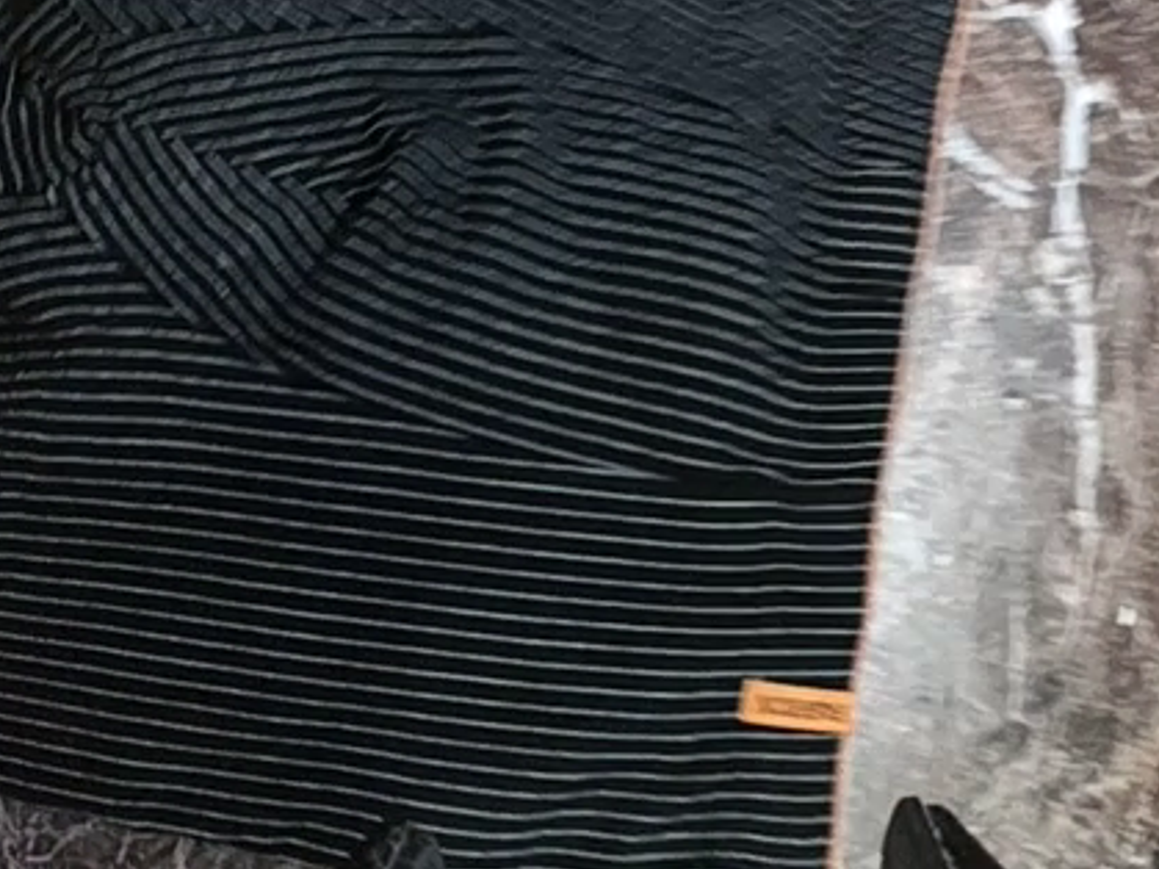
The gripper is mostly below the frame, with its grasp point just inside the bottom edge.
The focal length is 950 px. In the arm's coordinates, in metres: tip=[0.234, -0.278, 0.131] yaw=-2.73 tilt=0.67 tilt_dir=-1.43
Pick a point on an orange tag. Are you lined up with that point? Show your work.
Orange tag: pixel (767, 701)
Where the gripper would land if it went straight down: (560, 714)
Offset right in the image ≈ 0.048 m
Offset up in the image ≈ 0.001 m
Image right, in the arm's axes = (cos(yaw), sin(yaw)) = (cos(-2.73), sin(-2.73)) = (-0.916, -0.400)
Image up, in the arm's axes = (-sin(yaw), cos(yaw)) = (0.400, -0.916)
Move = offset right × image right + offset up × image up = 0.048 × (-0.916, -0.400) + 0.001 × (0.400, -0.916) = (-0.044, -0.020) m
New position = tip + move = (0.234, -0.278) + (-0.044, -0.020) = (0.190, -0.298) m
Length of the move = √((-0.044)² + (-0.020)²) = 0.048 m
Lined up (within 0.02 m)? 0.048 ≥ 0.02, so no
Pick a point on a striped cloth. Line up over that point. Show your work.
Striped cloth: pixel (410, 214)
Where the gripper would land if it went straight down: (560, 714)
Offset right in the image ≈ -0.035 m
Offset up in the image ≈ 0.115 m
Image right, in the arm's axes = (cos(yaw), sin(yaw)) = (cos(-2.73), sin(-2.73)) = (-0.916, -0.400)
Image up, in the arm's axes = (-sin(yaw), cos(yaw)) = (0.400, -0.916)
Move = offset right × image right + offset up × image up = -0.035 × (-0.916, -0.400) + 0.115 × (0.400, -0.916) = (0.078, -0.091) m
New position = tip + move = (0.234, -0.278) + (0.078, -0.091) = (0.312, -0.369) m
Length of the move = √(0.078² + (-0.091)²) = 0.120 m
Already lined up (within 0.02 m)? 0.120 ≥ 0.02, so no
